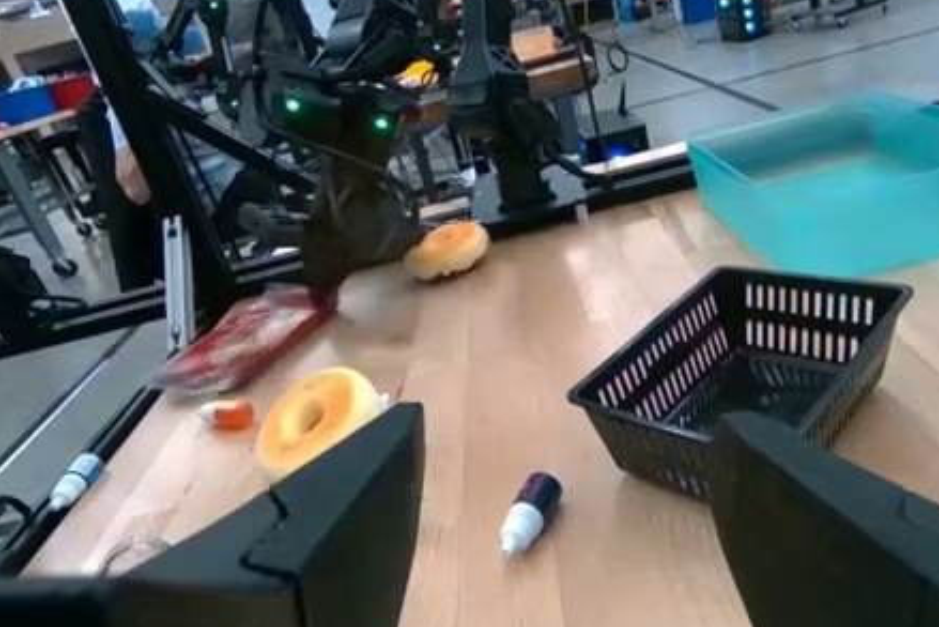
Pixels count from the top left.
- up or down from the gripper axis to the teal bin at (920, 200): down
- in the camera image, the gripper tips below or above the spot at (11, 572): above
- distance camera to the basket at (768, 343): 41.6 centimeters
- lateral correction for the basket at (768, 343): right
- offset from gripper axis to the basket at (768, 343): 14.7 centimeters right, 10.7 centimeters down
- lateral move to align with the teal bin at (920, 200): 25.3 centimeters right
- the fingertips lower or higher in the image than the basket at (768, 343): lower
